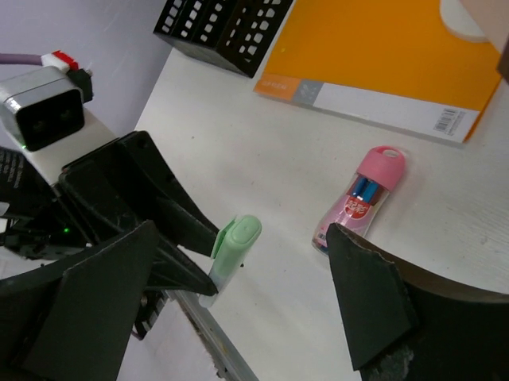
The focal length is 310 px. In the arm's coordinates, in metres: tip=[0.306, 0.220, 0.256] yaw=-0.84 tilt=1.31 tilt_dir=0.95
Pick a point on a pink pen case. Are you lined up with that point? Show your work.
Pink pen case: pixel (363, 198)
Going straight down, the gripper lands at: (260, 234)
Offset right in the picture ≈ -0.011 m (measured parallel to the ground, though from here the point appears right of the landing spot)
Offset up in the picture ≈ 0.072 m
Picture right, in the arm's axes = (cos(yaw), sin(yaw)) = (cos(-0.84), sin(-0.84)) = (0.667, -0.745)
Picture up, in the arm's axes = (-sin(yaw), cos(yaw)) = (0.745, 0.667)
Move = offset right · picture right + offset up · picture up = -0.011 · (0.667, -0.745) + 0.072 · (0.745, 0.667) = (0.046, 0.056) m
Target = tip + move = (0.306, 0.220) + (0.046, 0.056) = (0.352, 0.276) m
Distance to move = √(0.046² + 0.056²) = 0.072 m
Lined up (within 0.02 m)? 0.072 ≥ 0.02, so no
